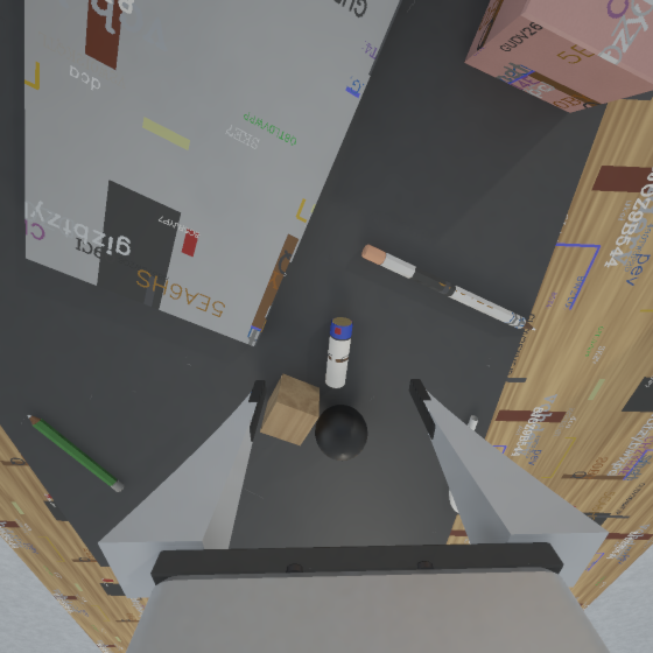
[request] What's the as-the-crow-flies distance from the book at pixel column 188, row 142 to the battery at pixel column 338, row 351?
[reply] approximately 5.5 in
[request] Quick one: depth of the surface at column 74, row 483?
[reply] approximately 10.8 in
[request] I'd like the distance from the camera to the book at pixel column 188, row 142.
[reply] approximately 5.3 in
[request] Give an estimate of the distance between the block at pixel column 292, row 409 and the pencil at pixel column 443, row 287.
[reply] approximately 4.9 in
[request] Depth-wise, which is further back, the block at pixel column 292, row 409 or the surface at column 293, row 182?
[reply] the block at pixel column 292, row 409
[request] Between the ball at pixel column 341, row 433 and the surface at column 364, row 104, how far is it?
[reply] approximately 7.6 in
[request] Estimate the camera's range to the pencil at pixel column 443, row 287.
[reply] approximately 6.9 in
